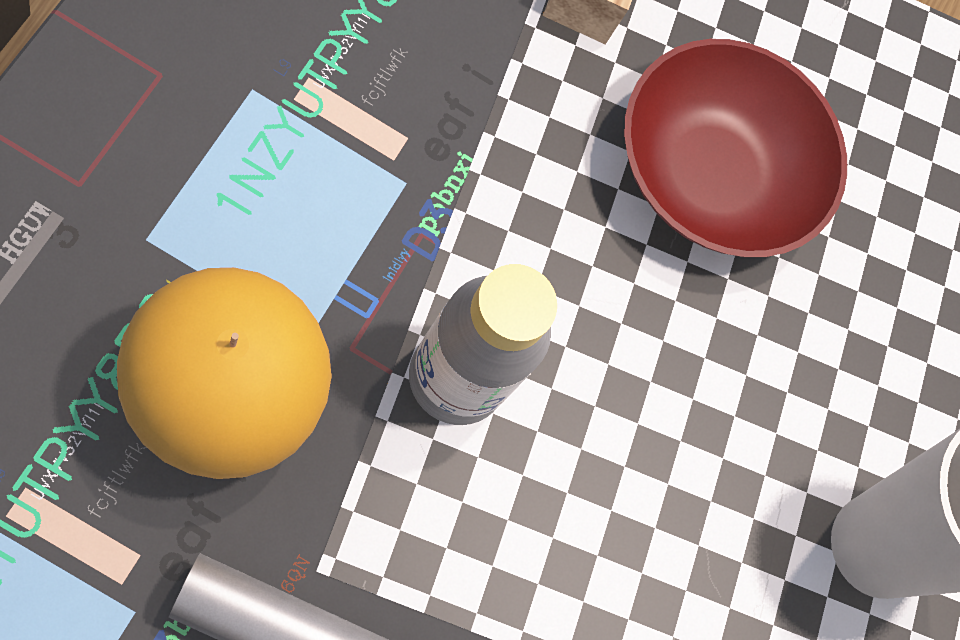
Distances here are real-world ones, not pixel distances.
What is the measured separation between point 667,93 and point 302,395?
24.6 centimetres

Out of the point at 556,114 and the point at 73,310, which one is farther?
the point at 556,114

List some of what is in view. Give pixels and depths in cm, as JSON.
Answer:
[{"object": "bowl", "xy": [735, 148], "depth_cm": 70.3}]

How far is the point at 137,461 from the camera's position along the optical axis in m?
0.595

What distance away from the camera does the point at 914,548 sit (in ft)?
1.904

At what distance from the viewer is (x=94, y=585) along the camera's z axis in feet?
1.892

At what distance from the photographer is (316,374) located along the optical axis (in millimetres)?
560

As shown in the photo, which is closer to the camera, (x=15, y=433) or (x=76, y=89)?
(x=15, y=433)

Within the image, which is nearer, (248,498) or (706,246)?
(248,498)

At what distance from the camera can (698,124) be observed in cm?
70.2

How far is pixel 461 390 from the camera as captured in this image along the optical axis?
0.587 meters

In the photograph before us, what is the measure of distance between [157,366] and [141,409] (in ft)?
0.062

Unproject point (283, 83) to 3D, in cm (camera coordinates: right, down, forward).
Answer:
(-8.8, -10.6, 66.2)

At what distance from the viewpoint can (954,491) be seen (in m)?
0.633

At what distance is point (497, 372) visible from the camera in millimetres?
564

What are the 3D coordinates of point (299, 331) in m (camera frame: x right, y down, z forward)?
(-0.068, 0.004, 0.557)

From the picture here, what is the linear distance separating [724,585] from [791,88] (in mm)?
234

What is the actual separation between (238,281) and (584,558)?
19.0cm
